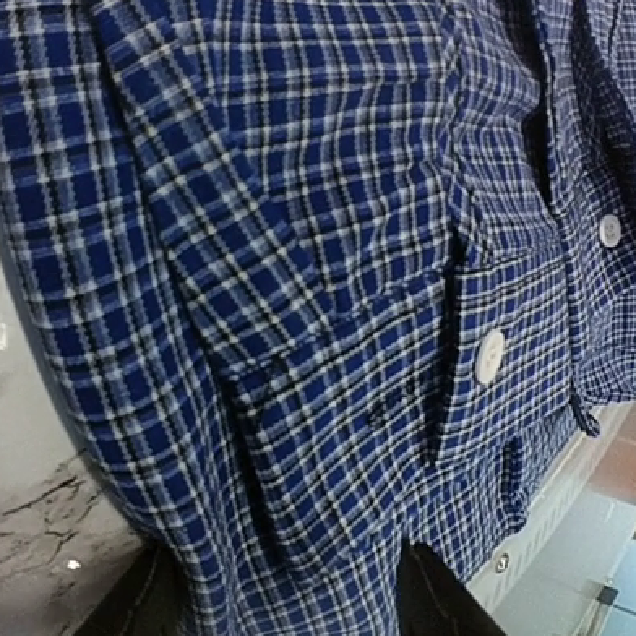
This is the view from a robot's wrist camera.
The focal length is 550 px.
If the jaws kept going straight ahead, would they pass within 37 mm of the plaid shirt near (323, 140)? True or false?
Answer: false
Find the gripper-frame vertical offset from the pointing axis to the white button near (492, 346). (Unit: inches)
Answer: 1.0 in up
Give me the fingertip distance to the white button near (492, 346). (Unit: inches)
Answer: roughly 2.6 in
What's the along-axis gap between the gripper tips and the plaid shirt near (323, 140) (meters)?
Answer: roughly 0.027 m
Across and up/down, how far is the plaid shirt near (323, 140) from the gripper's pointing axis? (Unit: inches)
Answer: 0.2 in right, 2.9 in up
